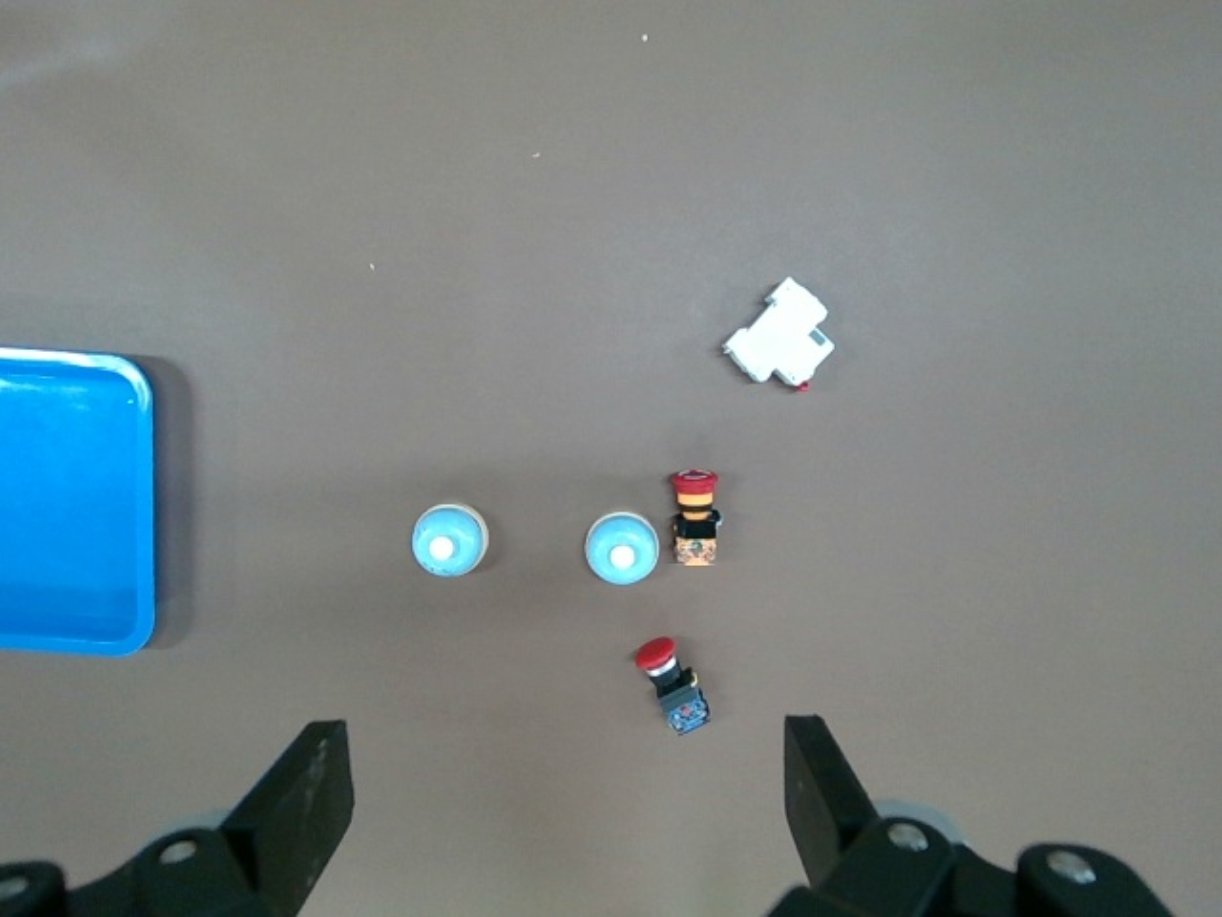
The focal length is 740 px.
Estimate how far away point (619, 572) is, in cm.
61.2
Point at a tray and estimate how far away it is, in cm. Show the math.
Location: (73, 409)
Endpoints: (77, 354), (77, 652)
Size in the image = 652 − 354 = 298 px
Real size ≈ 26.0 cm
Depth = focal length × real size ÷ size in the image = 740 × 26.0 ÷ 298 = 64.6 cm
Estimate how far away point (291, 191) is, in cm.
62.0
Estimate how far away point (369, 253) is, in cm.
62.4
